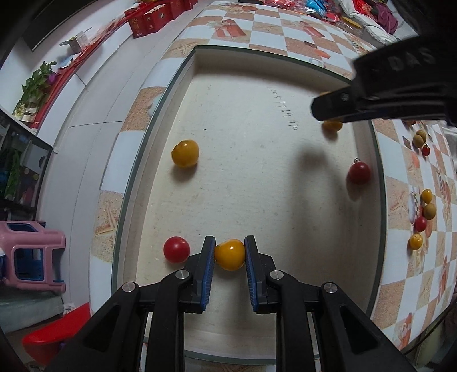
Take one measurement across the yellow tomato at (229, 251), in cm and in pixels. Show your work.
Real size ≈ 2.0 cm
Edges: (229, 239), (229, 271)
Size in pixels = 271 - 239 = 32 px
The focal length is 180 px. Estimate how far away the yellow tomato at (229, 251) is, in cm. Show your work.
Distance = focal length · real size / size in pixels = 180 · 2.0 / 32 = 11.2 cm
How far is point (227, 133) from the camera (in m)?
0.15
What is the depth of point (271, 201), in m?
0.14
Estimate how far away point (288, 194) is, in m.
0.14
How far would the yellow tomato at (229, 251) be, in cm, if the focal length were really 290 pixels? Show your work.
Distance = focal length · real size / size in pixels = 290 · 2.0 / 32 = 18.1 cm
